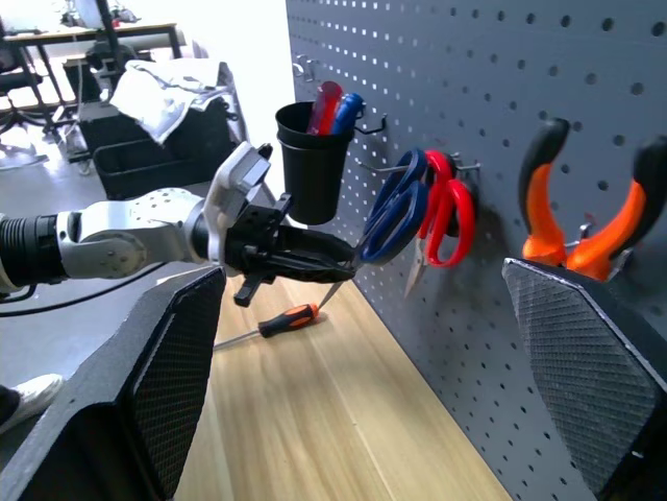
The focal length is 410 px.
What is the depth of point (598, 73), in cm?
20.5
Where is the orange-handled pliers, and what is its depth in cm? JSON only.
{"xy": [589, 260], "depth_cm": 19.3}
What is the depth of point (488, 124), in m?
0.28
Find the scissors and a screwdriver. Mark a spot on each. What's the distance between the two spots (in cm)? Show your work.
Scissors: pixel (397, 214), depth ≈ 29.8 cm
Screwdriver: pixel (295, 318), depth ≈ 56.0 cm
Gap across the image ≈ 15.2 cm
Depth gap = 56.0 − 29.8 = 26.2 cm
Total distance = √(gap across the image² + depth gap²) = √(15.2² + 26.2²) = 30.3 cm
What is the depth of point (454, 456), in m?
0.40
